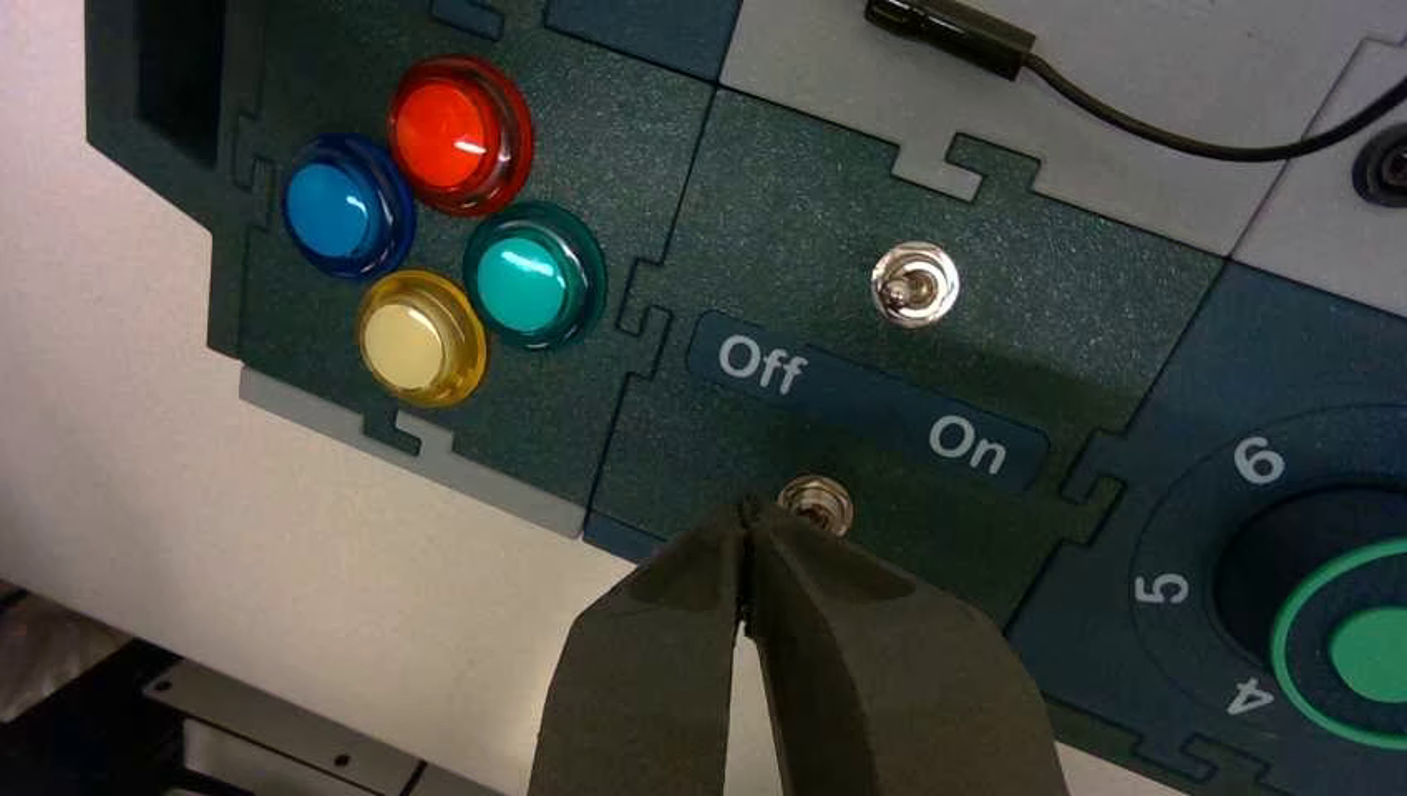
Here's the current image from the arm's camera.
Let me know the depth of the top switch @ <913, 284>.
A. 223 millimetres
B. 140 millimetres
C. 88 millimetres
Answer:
B
